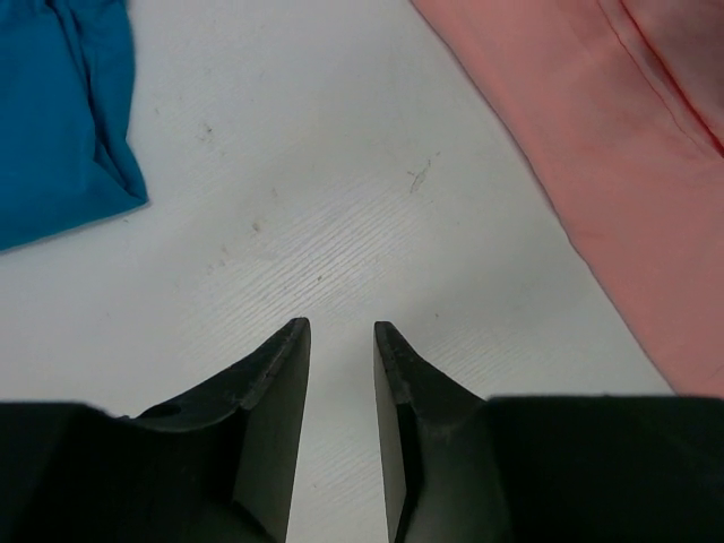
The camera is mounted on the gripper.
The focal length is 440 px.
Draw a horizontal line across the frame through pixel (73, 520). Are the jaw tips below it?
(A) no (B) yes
A
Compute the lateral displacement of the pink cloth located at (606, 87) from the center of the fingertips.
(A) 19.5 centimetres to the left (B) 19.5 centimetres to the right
B
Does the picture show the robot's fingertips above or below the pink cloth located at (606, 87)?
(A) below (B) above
A
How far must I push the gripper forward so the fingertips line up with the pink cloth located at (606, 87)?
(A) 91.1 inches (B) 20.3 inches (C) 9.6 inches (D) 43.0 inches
C
